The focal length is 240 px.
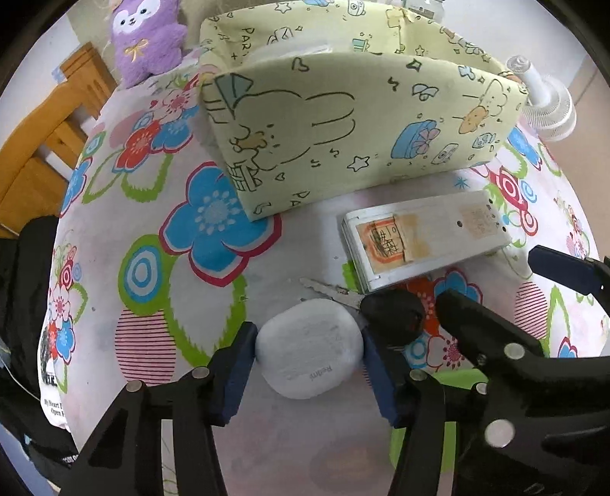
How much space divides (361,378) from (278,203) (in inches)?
4.26

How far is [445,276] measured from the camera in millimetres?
131

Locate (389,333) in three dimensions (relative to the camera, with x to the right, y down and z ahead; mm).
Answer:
(46, 45, 116)

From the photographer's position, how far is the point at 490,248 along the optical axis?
117mm

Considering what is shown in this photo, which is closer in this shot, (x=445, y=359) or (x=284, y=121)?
(x=284, y=121)

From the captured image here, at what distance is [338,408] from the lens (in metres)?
0.105

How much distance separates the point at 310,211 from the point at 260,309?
0.066m

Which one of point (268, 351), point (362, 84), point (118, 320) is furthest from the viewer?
point (118, 320)

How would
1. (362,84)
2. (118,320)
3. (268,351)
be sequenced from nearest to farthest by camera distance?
(362,84) < (268,351) < (118,320)

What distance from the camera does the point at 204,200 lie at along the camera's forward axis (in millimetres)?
152

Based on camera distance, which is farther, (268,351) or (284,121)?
(268,351)

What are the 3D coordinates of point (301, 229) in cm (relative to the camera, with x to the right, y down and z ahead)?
(-0.2, -1.1, 14.2)

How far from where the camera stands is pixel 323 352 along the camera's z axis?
98 millimetres

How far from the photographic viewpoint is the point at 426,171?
0.144m

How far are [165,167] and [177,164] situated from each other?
12 millimetres

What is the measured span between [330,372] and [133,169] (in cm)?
23.1

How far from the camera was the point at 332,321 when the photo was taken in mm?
104

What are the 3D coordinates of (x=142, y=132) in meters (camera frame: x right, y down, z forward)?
(-0.178, -0.132, 0.192)

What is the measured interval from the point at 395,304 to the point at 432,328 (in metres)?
0.031

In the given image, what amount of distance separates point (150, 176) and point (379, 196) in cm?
18.5

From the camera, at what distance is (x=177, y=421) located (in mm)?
47

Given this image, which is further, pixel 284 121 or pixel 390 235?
pixel 390 235

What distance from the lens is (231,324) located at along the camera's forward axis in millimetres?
123
